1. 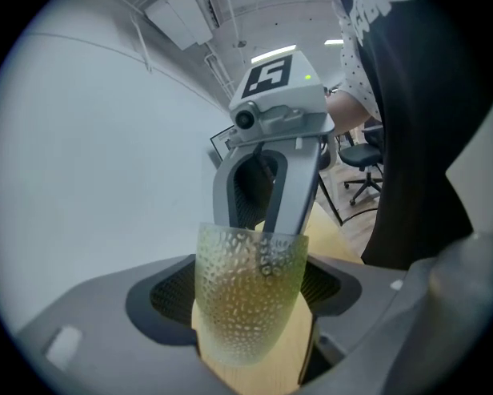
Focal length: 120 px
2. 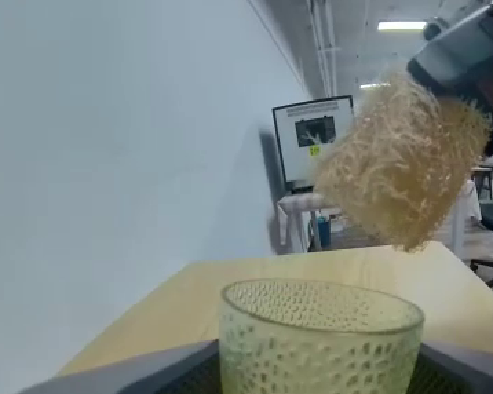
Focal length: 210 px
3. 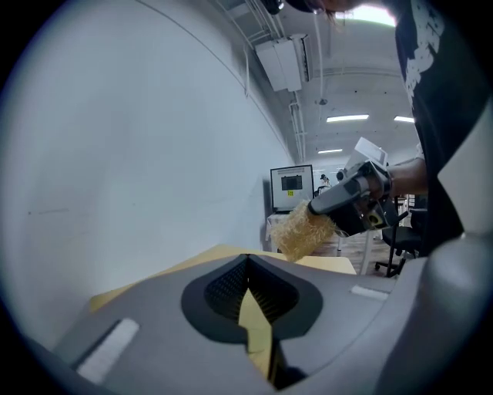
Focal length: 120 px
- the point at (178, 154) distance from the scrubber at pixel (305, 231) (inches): 20.4
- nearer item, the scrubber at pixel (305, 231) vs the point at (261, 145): scrubber at pixel (305, 231)
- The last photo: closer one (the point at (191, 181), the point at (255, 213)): point at (191, 181)
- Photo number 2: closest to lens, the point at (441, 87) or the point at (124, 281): point at (441, 87)
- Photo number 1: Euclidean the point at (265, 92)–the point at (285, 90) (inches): 0.9
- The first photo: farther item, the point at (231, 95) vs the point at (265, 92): point at (231, 95)
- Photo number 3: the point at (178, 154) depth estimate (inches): 17.2
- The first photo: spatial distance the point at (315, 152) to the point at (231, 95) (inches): 182.7
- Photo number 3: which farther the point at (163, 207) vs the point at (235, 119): point at (235, 119)
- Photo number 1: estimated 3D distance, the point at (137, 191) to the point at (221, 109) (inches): 144.4
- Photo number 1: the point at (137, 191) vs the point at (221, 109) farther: point at (221, 109)
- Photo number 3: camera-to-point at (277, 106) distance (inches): 105.0
